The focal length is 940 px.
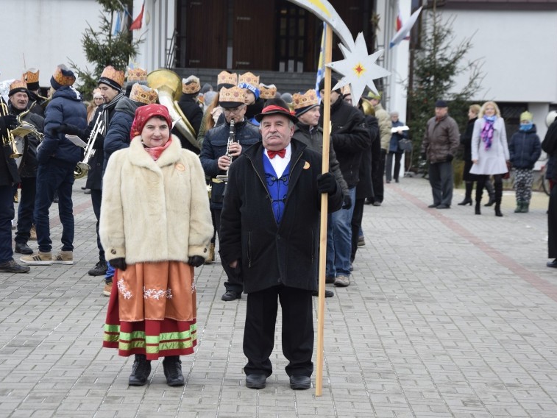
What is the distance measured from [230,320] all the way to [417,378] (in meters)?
2.12

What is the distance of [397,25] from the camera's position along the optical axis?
25.4 m

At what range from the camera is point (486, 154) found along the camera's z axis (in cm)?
1692

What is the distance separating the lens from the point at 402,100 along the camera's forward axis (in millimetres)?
25887

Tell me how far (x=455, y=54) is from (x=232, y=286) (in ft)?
60.3

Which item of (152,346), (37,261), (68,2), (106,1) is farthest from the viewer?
(68,2)

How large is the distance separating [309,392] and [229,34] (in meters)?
23.8

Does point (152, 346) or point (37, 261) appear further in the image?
point (37, 261)

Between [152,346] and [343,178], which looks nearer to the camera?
[152,346]

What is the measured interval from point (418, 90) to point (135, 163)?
67.1 feet

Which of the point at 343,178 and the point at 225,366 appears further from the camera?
the point at 343,178

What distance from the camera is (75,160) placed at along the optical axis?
10271 millimetres

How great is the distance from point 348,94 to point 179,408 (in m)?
5.73

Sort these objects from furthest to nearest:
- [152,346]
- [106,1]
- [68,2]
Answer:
[68,2] → [106,1] → [152,346]

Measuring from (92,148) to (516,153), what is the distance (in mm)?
10550

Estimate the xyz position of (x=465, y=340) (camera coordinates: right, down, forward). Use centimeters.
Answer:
(150, 105, 753)

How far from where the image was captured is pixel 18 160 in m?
10.9

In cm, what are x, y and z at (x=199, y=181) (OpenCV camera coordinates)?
(-51, -18, 607)

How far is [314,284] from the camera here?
6069mm

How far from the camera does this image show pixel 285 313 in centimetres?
619

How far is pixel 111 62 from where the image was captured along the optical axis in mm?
22023

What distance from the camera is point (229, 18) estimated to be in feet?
94.6

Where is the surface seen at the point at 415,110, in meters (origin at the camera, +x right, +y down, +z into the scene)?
(3.71, -2.66, 25.56)
